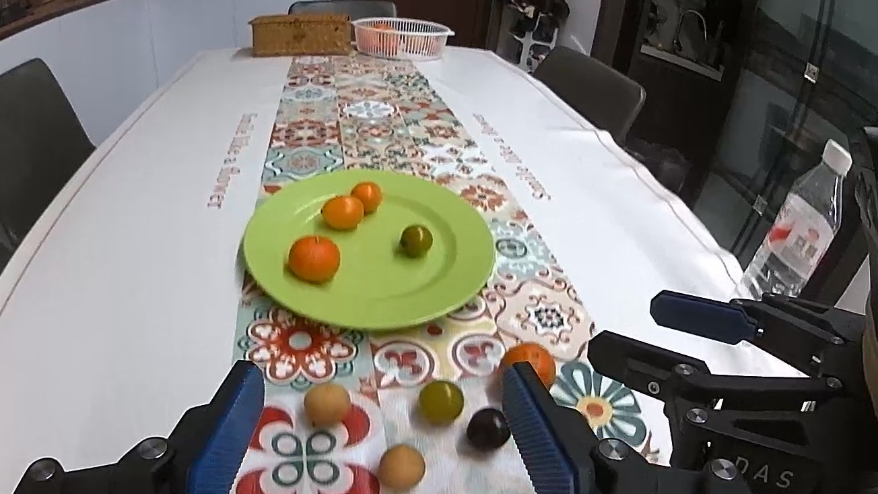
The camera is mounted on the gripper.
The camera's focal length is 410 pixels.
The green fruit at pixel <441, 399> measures 2.8 centimetres across.
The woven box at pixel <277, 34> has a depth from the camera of 90.9 centimetres.
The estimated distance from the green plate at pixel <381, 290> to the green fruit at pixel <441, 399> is 11.5 centimetres.
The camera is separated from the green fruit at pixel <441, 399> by 23.9 centimetres.
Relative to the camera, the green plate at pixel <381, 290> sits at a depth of 33.0 centimetres.
